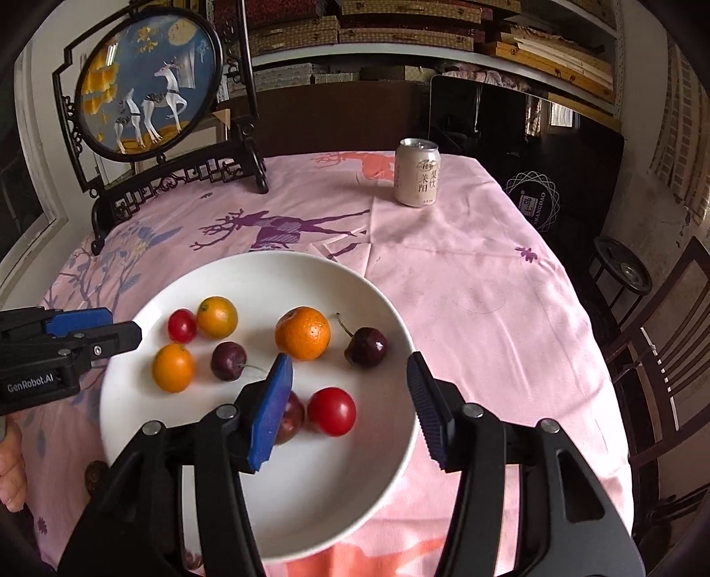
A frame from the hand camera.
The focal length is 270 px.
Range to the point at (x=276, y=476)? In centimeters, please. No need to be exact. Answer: ~14 centimeters
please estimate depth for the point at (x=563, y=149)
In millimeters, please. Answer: ~751 millimeters
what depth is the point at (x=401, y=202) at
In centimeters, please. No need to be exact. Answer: ~37 centimeters
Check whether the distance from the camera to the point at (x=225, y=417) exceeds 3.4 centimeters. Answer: yes
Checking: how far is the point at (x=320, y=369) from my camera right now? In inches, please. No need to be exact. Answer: ~8 inches
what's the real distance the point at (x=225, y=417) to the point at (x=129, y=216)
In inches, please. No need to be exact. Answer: ~23 inches
